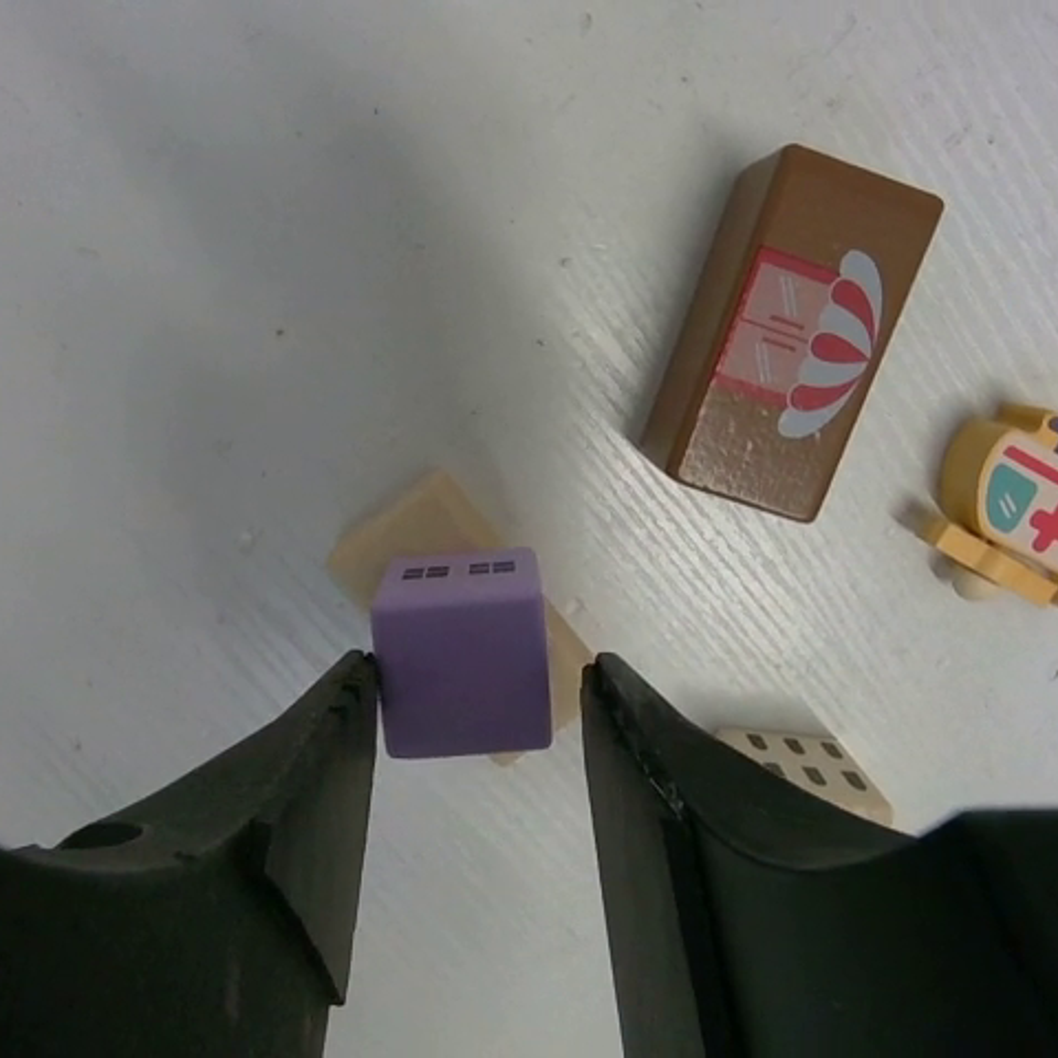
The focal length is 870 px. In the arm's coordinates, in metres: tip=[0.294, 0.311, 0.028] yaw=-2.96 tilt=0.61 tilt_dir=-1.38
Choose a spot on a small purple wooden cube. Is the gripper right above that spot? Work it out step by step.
Small purple wooden cube: at (463, 640)
Spot straight below the gripper: (477, 667)
Error right in the image ~ -0.002 m
Error up in the image ~ 0.005 m
Image right, in the arm's axes = (cos(yaw), sin(yaw)) = (cos(-2.96), sin(-2.96)) = (-0.984, -0.181)
Image up, in the arm's axes = (-sin(yaw), cos(yaw)) = (0.181, -0.984)
Move = error right * image right + error up * image up = -0.002 * (-0.984, -0.181) + 0.005 * (0.181, -0.984) = (0.003, -0.005) m
Goal = tip + move = (0.294, 0.311) + (0.003, -0.005) = (0.297, 0.306) m
Length of the move = sqrt(0.003**2 + (-0.005)**2) = 0.006 m
Lined up (within 0.02 m)? 0.006 < 0.02, so yes
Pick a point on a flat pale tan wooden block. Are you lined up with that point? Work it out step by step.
Flat pale tan wooden block: at (417, 530)
Spot straight below the gripper: (477, 667)
Error right in the image ~ -0.013 m
Error up in the image ~ 0.019 m
Image right, in the arm's axes = (cos(yaw), sin(yaw)) = (cos(-2.96), sin(-2.96)) = (-0.984, -0.181)
Image up, in the arm's axes = (-sin(yaw), cos(yaw)) = (0.181, -0.984)
Move = error right * image right + error up * image up = -0.013 * (-0.984, -0.181) + 0.019 * (0.181, -0.984) = (0.016, -0.016) m
Goal = tip + move = (0.294, 0.311) + (0.016, -0.016) = (0.310, 0.295) m
Length of the move = sqrt(0.016**2 + (-0.016)**2) = 0.023 m
Lined up (within 0.02 m)? 0.023 >= 0.02, so no
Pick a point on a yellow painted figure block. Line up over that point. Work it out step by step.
Yellow painted figure block: at (1045, 512)
Spot straight below the gripper: (477, 667)
Error right in the image ~ 0.114 m
Error up in the image ~ 0.022 m
Image right, in the arm's axes = (cos(yaw), sin(yaw)) = (cos(-2.96), sin(-2.96)) = (-0.984, -0.181)
Image up, in the arm's axes = (-sin(yaw), cos(yaw)) = (0.181, -0.984)
Move = error right * image right + error up * image up = 0.114 * (-0.984, -0.181) + 0.022 * (0.181, -0.984) = (-0.108, -0.042) m
Goal = tip + move = (0.294, 0.311) + (-0.108, -0.042) = (0.186, 0.269) m
Length of the move = sqrt((-0.108)**2 + (-0.042)**2) = 0.116 m
Already lined up (within 0.02 m)? 0.116 >= 0.02, so no
